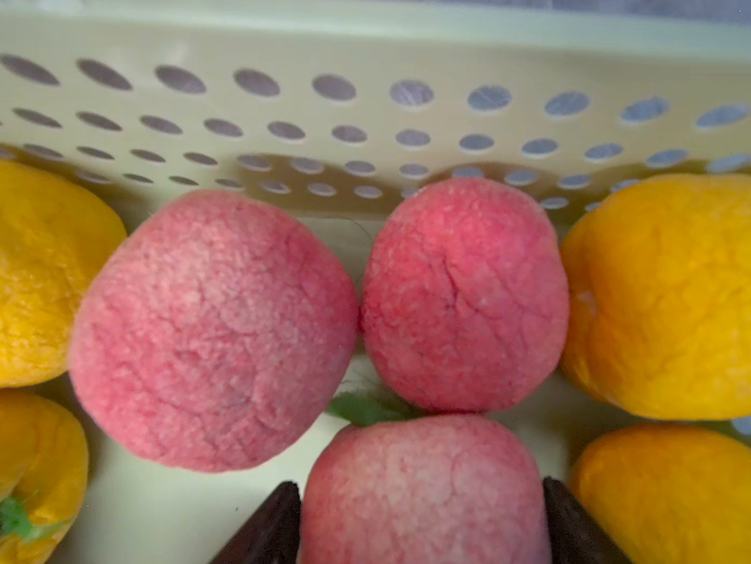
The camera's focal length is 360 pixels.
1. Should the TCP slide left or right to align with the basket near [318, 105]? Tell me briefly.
Left, judging by the image.
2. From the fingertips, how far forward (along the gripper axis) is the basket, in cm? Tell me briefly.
Around 2.4 cm forward.
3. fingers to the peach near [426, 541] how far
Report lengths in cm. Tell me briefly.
My estimate: 2.9 cm.
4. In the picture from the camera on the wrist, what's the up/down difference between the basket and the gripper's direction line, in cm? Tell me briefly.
8.7 cm up in the wrist view.
